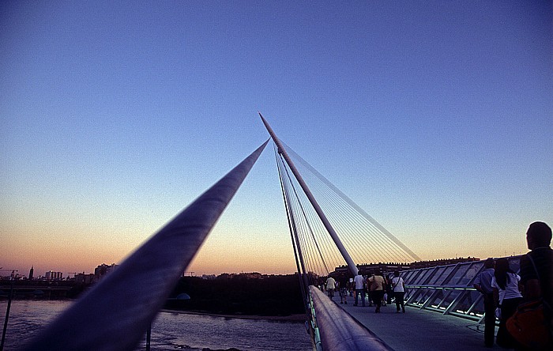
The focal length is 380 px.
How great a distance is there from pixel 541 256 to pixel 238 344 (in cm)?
4398

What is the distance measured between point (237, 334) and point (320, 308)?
179 feet

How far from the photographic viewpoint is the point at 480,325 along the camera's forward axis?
8750 mm

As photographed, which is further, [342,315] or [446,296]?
[446,296]

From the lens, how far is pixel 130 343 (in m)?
0.45

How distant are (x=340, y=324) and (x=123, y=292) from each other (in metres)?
1.70

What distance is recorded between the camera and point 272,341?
44469 millimetres

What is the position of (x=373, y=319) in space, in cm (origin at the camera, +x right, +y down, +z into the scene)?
(264, 394, 1046)

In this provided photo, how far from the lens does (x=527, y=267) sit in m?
3.15

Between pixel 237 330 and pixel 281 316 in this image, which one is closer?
pixel 237 330

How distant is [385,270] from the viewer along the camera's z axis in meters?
31.8

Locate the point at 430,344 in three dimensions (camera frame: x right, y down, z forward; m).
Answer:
(2.57, 2.81, 6.39)

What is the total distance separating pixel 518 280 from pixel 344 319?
15.5 ft

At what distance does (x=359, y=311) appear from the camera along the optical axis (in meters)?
13.8

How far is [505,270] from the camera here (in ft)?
17.7

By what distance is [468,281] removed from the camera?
1058cm

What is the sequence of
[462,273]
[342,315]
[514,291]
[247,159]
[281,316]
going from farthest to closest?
[281,316] → [462,273] → [514,291] → [342,315] → [247,159]

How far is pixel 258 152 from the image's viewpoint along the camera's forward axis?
205 centimetres

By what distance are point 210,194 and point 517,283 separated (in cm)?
599

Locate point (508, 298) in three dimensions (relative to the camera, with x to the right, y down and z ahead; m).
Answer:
(3.20, 1.69, 5.29)

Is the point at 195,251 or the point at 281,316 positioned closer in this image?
the point at 195,251

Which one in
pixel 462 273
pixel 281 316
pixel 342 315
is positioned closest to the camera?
pixel 342 315

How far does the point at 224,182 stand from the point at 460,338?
7521 millimetres
